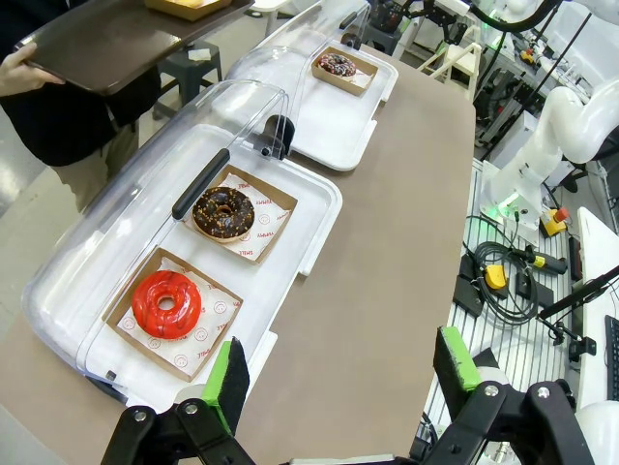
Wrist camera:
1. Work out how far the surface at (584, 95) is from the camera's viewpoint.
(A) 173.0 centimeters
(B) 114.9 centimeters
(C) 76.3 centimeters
(A) 173.0 centimeters
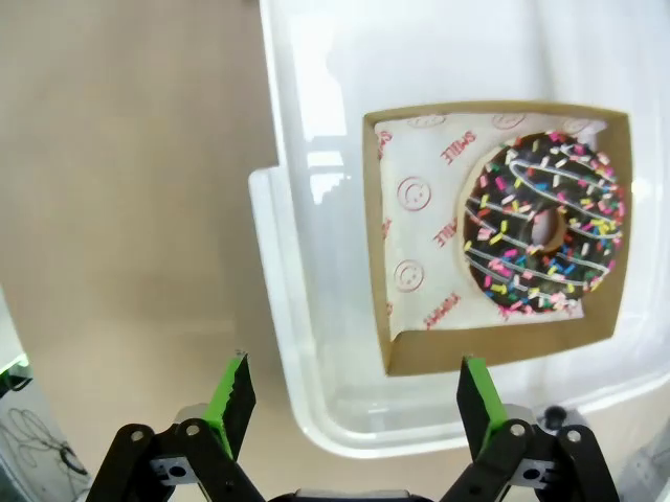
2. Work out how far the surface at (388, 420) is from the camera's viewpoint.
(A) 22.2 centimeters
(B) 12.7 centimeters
(A) 22.2 centimeters
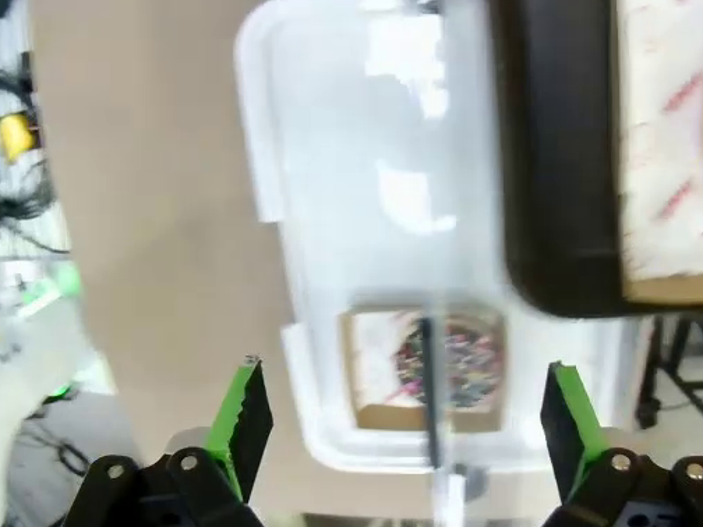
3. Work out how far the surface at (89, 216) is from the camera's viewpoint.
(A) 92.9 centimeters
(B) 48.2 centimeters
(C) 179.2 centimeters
(B) 48.2 centimeters
